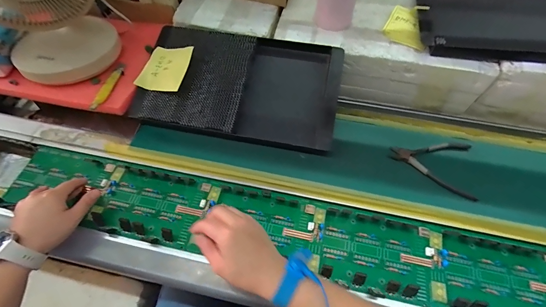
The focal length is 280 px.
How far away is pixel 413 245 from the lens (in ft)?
1.397

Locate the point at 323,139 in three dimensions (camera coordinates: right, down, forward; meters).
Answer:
(0.088, -0.024, 0.488)

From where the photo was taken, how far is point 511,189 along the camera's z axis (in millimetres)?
484

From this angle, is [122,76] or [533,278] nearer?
[533,278]

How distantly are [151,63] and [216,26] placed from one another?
155 millimetres

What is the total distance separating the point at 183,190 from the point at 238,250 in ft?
0.671

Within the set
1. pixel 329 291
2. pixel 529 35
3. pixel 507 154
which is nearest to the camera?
pixel 329 291

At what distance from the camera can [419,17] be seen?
1.929 feet

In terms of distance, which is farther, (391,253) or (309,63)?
(309,63)

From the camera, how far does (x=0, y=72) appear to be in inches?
20.42

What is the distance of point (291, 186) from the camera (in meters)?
0.471

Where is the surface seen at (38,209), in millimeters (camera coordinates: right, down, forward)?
(-320, 76, 383)

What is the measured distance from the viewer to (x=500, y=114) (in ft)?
2.028

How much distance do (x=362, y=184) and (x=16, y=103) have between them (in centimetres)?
80.0

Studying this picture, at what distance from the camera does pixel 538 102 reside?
1.884 feet

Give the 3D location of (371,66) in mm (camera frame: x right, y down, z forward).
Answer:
(206, -181, 587)

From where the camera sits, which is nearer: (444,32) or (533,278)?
(533,278)

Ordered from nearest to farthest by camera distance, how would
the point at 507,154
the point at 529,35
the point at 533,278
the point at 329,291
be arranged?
the point at 329,291 → the point at 533,278 → the point at 507,154 → the point at 529,35

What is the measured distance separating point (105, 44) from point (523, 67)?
2.615 ft

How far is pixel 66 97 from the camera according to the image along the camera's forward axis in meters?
0.516

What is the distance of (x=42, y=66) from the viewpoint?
50.0cm

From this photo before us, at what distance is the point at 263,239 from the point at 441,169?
0.372 m

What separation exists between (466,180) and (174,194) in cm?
51.5
